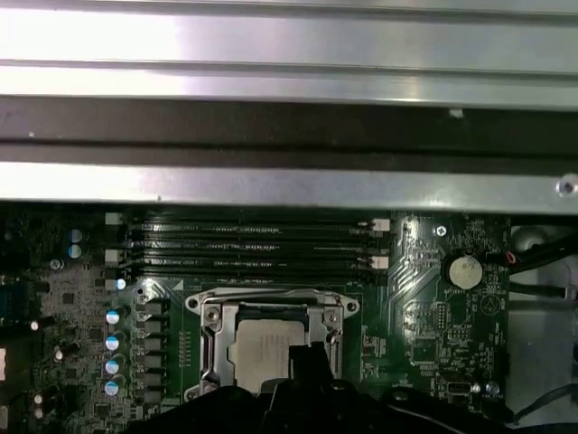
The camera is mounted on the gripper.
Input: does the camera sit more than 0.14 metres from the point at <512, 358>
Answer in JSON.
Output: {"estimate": true}
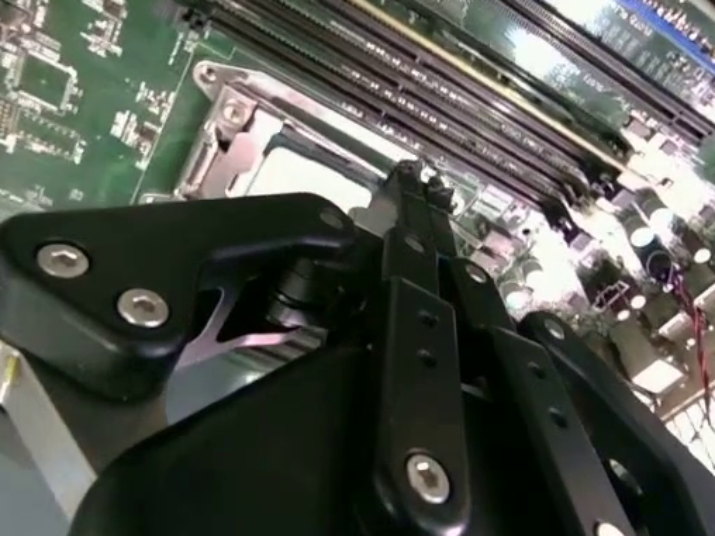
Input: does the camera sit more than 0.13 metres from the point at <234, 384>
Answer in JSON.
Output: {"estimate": true}
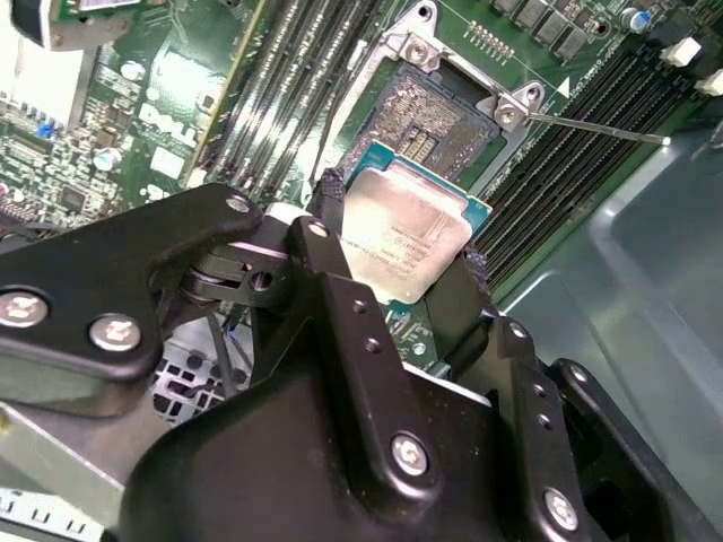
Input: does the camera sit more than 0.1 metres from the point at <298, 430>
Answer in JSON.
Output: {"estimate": false}
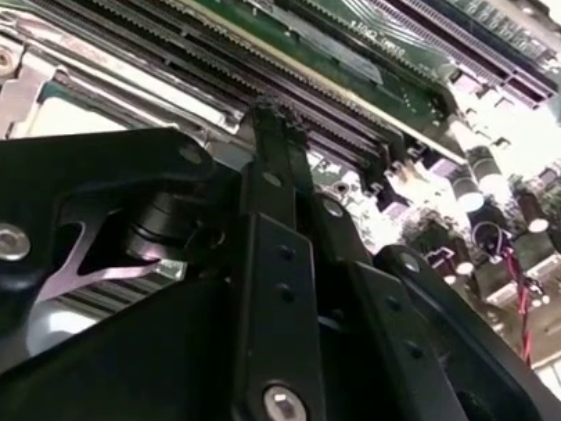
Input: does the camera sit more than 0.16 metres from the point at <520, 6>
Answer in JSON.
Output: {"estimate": false}
